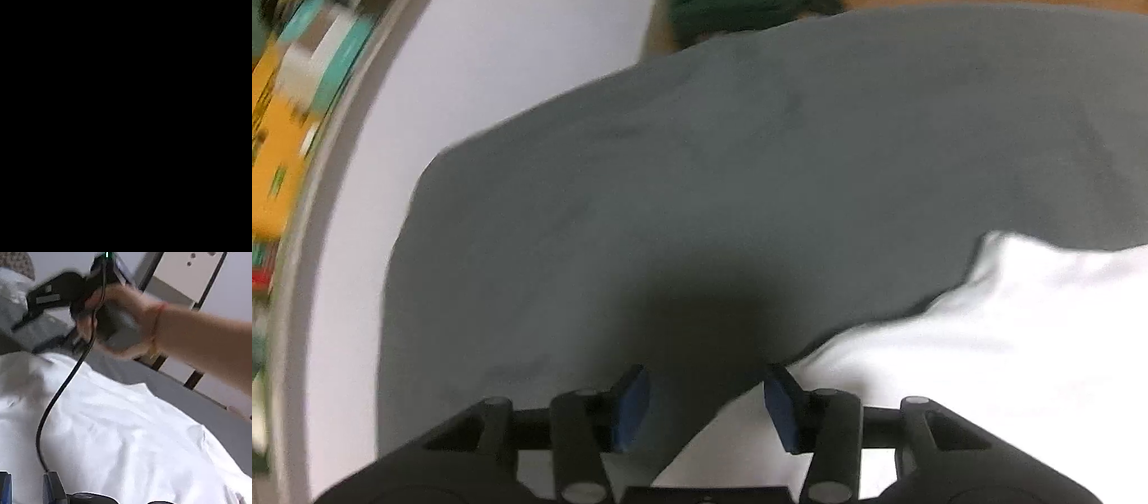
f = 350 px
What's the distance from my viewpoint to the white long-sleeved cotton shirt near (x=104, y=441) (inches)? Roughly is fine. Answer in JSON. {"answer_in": 19}
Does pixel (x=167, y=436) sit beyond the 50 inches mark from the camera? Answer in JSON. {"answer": false}
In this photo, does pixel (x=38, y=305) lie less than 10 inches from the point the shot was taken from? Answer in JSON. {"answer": false}
